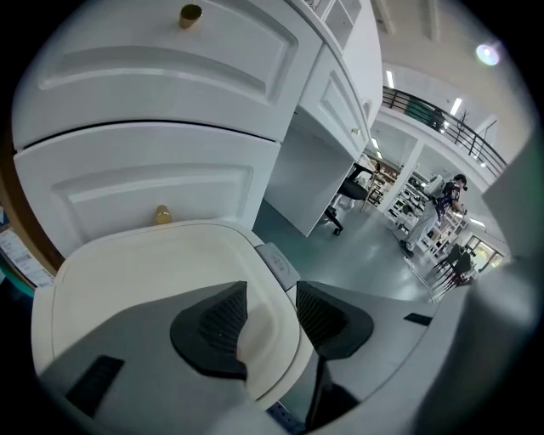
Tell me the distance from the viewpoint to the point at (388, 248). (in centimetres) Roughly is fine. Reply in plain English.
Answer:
Measured from the camera, the point at (388, 248) is 148 cm away.
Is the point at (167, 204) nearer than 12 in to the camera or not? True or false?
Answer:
True.
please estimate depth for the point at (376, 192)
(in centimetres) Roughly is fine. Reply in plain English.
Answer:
From where the picture was taken, the point at (376, 192) is about 358 cm away.
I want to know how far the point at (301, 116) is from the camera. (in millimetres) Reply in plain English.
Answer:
The point at (301, 116) lies at roughly 239 mm from the camera.
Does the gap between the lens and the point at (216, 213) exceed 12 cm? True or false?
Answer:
True.
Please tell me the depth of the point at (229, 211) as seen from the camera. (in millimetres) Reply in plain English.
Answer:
Seen from the camera, the point at (229, 211) lies at a depth of 254 mm.
